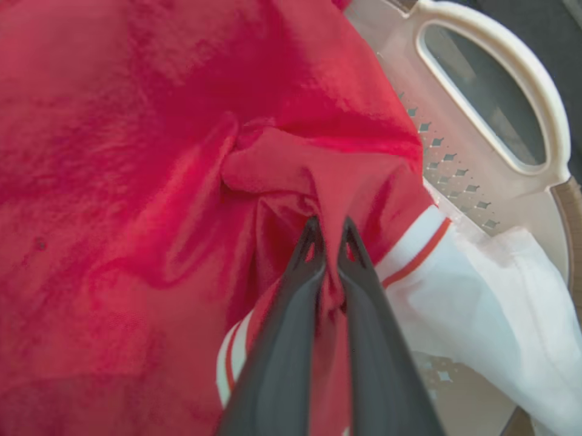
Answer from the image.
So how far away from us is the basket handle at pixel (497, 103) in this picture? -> 33.0cm
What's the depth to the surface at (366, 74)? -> 13.3cm
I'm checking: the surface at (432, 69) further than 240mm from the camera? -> no
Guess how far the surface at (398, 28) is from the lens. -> 14.8cm
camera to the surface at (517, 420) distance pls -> 12.0cm
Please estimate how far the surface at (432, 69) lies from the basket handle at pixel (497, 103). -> 25.4cm
